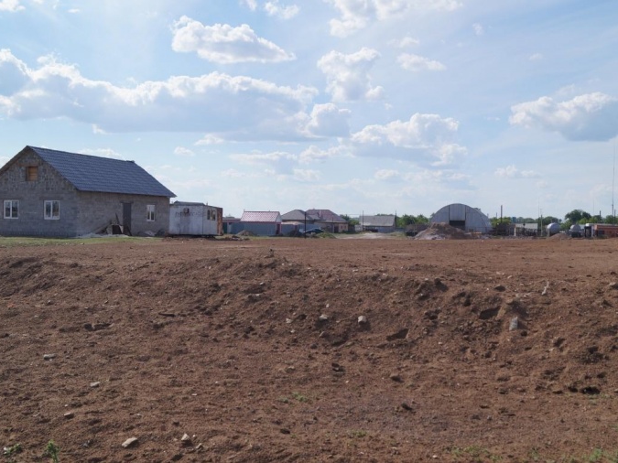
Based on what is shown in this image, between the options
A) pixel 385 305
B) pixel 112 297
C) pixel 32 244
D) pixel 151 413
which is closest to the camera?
pixel 151 413

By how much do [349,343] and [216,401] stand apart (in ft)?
9.07

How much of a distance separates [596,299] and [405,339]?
279cm

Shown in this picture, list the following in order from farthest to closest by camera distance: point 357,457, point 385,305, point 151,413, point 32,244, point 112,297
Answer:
1. point 32,244
2. point 112,297
3. point 385,305
4. point 151,413
5. point 357,457

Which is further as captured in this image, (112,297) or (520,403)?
(112,297)

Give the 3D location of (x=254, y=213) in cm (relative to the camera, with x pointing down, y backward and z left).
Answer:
(-212, -7667, 655)

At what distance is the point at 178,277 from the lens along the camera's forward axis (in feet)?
41.1

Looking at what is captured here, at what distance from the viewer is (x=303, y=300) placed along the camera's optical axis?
10.5 m

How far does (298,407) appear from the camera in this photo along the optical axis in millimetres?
6734

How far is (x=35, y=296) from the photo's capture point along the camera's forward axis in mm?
12918

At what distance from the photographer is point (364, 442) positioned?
18.6ft

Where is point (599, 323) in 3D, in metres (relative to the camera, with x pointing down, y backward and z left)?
(1.21, -8.45, -3.81)

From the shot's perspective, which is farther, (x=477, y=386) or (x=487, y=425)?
(x=477, y=386)

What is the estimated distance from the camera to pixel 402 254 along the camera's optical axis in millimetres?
17224

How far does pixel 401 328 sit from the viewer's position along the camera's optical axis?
9.28 metres

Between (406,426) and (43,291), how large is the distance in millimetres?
9549

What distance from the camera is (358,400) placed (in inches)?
276

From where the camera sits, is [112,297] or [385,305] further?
[112,297]

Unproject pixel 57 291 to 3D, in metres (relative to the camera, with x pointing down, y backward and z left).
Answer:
(1.21, -13.02, 5.10)

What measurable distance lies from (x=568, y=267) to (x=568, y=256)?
3.25m

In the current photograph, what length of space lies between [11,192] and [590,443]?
39874mm

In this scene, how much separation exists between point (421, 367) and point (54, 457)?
14.9 feet

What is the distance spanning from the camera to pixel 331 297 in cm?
1043
